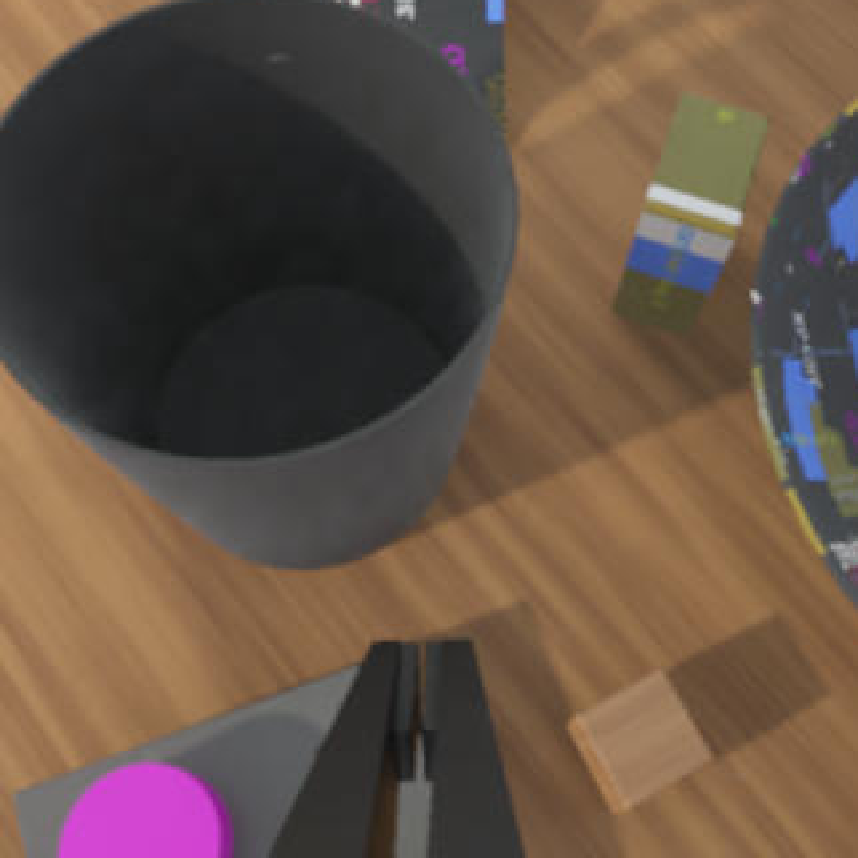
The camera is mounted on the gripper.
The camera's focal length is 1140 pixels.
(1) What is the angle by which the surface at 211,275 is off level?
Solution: 85°
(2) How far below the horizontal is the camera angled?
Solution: 70°
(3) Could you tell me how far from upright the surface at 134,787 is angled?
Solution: 90°
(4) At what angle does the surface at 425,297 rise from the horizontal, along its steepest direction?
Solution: 85°
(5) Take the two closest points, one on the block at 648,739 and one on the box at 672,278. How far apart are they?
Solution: 91 millimeters
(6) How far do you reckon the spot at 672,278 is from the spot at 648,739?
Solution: 108 millimeters
